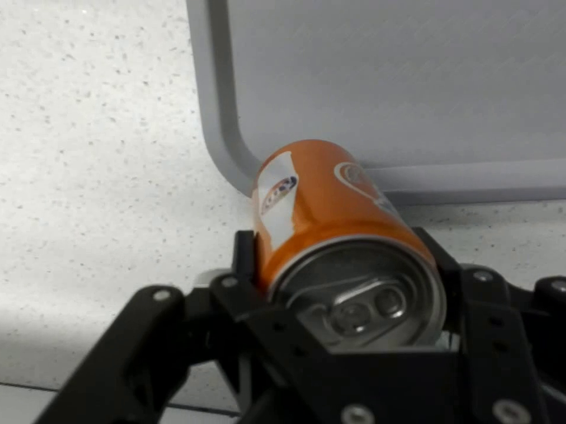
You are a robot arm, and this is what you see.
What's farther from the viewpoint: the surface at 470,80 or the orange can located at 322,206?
The surface at 470,80

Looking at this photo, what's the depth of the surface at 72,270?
Around 31.3 cm

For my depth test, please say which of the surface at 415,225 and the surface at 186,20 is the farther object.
The surface at 415,225

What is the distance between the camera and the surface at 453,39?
Around 24.7 cm

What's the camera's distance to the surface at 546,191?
Around 28.1 cm

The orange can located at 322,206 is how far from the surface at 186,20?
Around 16.1 cm

